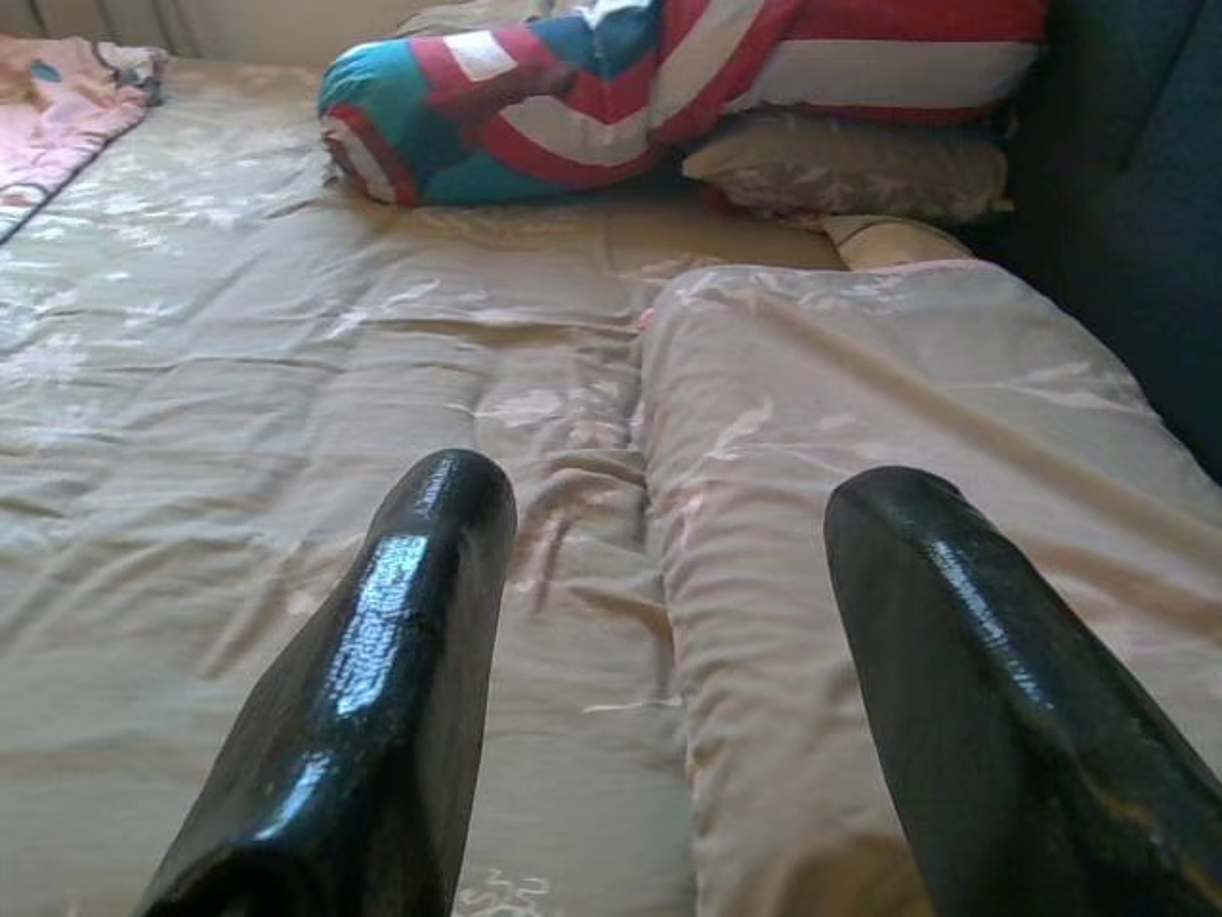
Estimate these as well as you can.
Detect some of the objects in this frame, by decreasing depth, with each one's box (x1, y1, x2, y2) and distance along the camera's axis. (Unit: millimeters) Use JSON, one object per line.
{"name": "pink blanket", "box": [0, 34, 168, 243], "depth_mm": 1104}
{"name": "beige pillow", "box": [684, 111, 1006, 224], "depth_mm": 958}
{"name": "beige pillow", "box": [821, 216, 974, 269], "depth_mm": 944}
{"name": "colorful bolster pillow", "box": [319, 0, 1046, 206], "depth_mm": 942}

